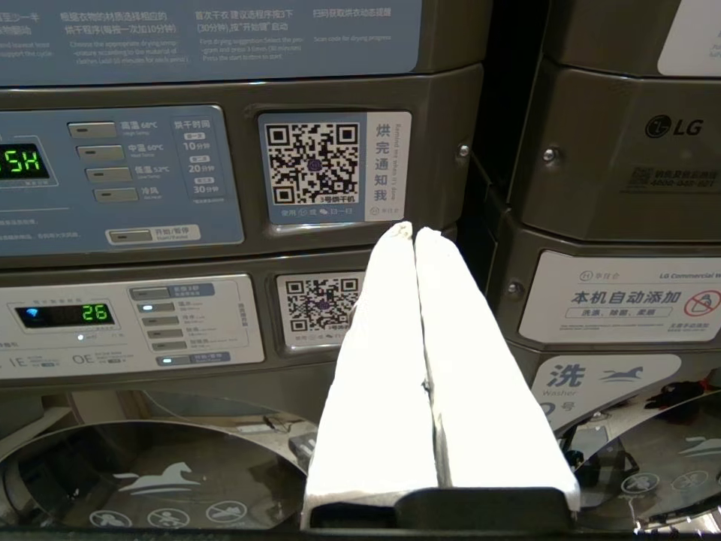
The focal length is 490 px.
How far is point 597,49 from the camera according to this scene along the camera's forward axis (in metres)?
0.314

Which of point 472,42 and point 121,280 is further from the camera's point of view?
point 121,280

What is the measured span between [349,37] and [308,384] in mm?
324

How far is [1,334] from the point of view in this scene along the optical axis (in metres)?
0.416

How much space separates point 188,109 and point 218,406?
32.1 cm

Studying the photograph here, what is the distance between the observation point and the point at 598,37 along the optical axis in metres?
0.310

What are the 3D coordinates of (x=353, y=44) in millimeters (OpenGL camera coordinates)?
(-4, 133, -292)

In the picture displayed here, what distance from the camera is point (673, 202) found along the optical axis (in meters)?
0.372

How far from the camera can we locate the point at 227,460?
0.587 metres

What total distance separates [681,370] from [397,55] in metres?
0.442

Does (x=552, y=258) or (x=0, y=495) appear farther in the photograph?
(x=0, y=495)

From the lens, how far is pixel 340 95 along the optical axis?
1.019ft

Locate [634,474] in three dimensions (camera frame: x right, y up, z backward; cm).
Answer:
(38.0, -28.3, -67.3)

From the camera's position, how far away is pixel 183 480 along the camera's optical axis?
60.4 centimetres

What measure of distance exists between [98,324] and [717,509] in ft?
3.004

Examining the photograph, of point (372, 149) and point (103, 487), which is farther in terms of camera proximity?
point (103, 487)

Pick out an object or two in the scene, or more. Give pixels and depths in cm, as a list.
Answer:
- QR sticker (313, 163): 33.9 cm

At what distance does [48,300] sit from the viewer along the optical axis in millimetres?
391
